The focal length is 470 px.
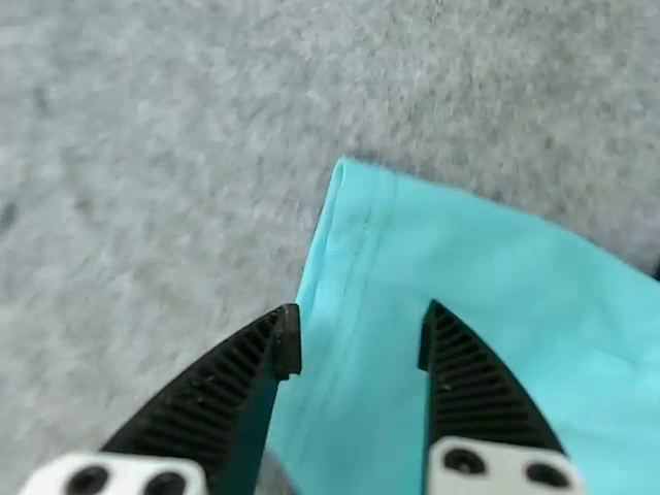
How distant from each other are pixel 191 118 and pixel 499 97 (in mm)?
104

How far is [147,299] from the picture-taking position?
0.541ft

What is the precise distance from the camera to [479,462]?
0.075 meters

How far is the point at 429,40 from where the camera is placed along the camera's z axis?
6.02 inches

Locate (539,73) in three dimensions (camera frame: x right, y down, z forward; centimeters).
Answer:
(7.5, -5.8, 16.0)

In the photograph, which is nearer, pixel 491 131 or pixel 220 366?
pixel 220 366

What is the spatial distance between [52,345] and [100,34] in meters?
0.105

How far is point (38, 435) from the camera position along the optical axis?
0.174 metres

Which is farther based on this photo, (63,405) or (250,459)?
(63,405)

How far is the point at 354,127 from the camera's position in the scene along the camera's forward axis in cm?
15.7

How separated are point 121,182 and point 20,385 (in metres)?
0.084

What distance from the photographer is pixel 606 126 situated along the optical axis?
0.169 m

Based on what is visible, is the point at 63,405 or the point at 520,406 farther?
the point at 63,405

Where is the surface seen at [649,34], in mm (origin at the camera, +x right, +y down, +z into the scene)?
(115, -73, 162)

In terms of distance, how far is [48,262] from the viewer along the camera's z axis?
15.7cm

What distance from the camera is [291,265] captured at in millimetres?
168

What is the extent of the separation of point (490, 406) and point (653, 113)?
143mm
